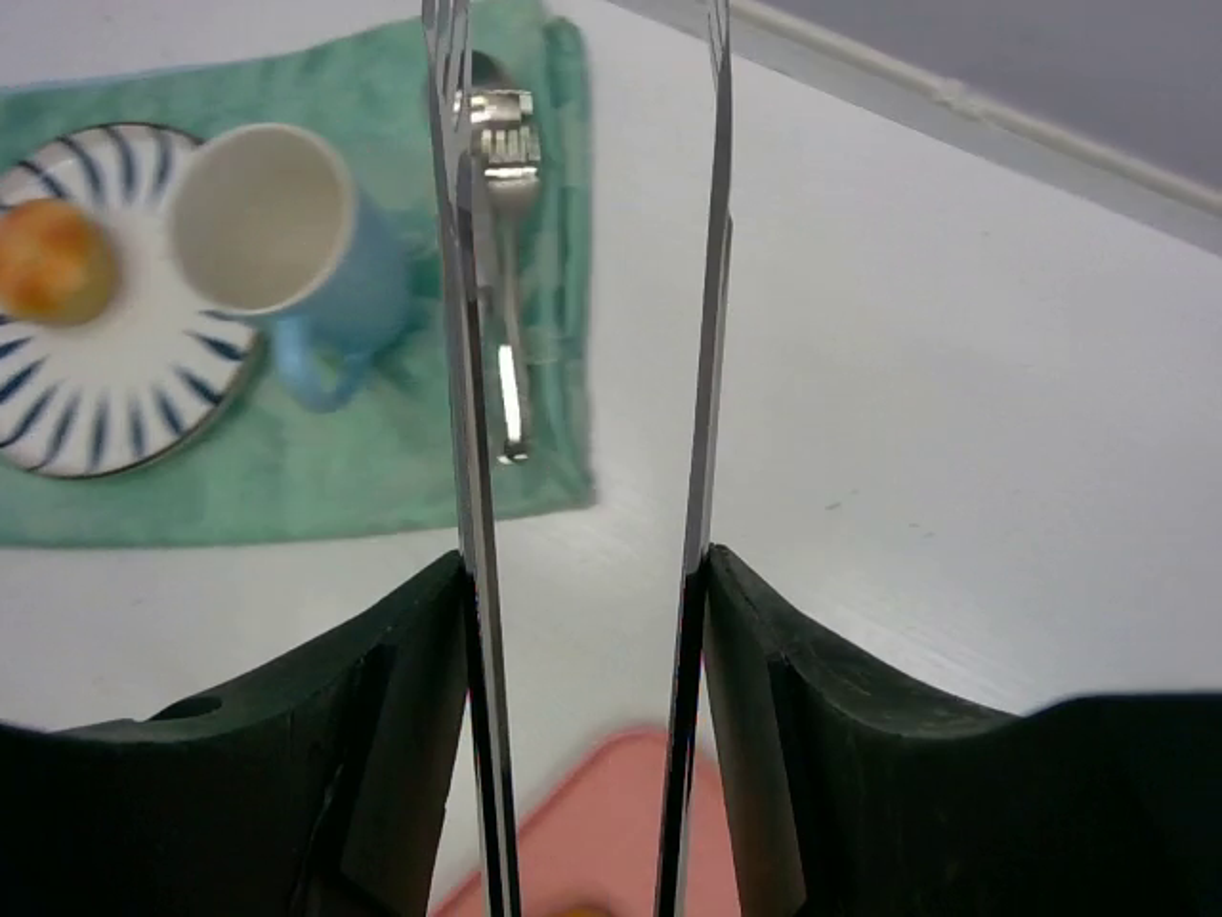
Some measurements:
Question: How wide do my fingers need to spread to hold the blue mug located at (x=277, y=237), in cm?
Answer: 7.1 cm

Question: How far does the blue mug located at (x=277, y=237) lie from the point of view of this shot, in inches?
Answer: 12.9 in

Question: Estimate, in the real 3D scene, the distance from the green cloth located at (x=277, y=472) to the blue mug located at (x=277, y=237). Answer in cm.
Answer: 12.4 cm

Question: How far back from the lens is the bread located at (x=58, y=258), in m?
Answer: 0.379 m

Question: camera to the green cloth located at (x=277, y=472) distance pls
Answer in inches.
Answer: 15.4 in

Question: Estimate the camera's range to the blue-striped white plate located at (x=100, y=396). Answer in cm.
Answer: 40.4 cm

